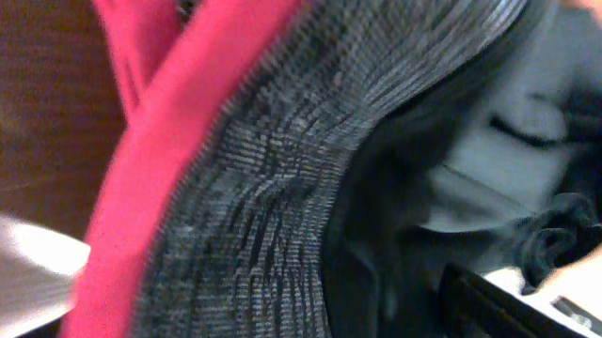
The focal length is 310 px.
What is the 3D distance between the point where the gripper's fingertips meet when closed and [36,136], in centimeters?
7.5

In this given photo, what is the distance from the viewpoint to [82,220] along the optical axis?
0.235ft

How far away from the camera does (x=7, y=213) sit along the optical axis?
63 millimetres

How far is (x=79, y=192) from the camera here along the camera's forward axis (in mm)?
69

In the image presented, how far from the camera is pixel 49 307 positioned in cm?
7.7

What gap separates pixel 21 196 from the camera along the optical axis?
0.207 ft

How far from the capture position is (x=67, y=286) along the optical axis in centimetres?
7.7

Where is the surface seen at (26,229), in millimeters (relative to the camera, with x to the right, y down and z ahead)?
(-61, 13, 66)

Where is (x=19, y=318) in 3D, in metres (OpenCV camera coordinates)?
(-0.070, 0.037, 0.075)

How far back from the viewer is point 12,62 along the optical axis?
0.175ft

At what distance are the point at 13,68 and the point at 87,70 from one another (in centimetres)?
1.1

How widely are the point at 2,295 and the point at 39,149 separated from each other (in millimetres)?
38

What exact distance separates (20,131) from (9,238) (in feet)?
0.082

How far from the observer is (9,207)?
6.3cm

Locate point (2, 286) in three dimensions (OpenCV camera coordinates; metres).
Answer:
(-0.069, 0.027, 0.069)

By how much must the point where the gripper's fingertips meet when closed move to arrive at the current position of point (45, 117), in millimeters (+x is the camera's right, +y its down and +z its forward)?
(-50, -44, -36)

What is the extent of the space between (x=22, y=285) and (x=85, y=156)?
0.118 ft

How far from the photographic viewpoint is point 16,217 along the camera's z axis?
64 millimetres
